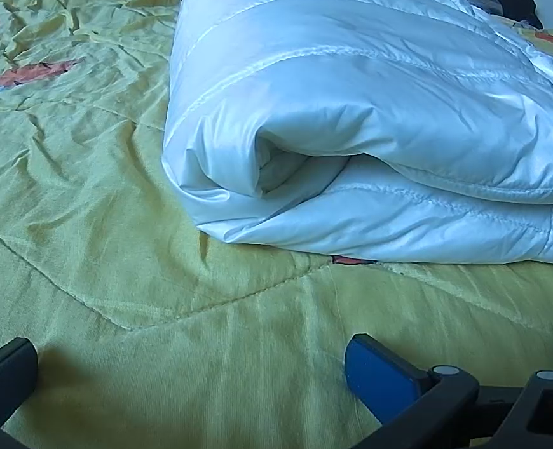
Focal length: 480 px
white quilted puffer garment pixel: [377, 113]
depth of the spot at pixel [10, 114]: 273 millimetres
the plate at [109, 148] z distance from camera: no plate in this image
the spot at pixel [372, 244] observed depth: 188 millimetres
